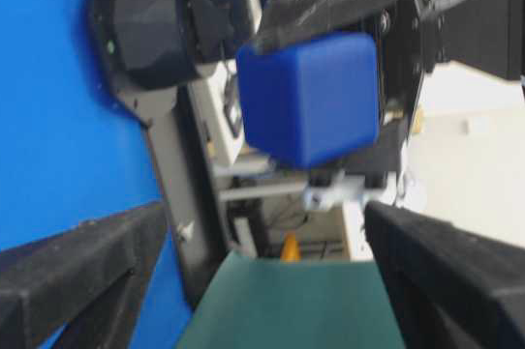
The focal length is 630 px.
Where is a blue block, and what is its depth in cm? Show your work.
Pixel: (309, 96)
Endpoints: (243, 112), (377, 92)
Apparent span = sqrt((377 - 243)**2 + (112 - 92)**2) = 135 px
Actual span ~ 5.1 cm
Distance from the camera = focal length * actual span / apparent span = 630 * 5.1 / 135 = 23.8 cm
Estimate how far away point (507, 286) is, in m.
0.094
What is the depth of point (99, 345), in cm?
12.3
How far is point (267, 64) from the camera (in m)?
0.221
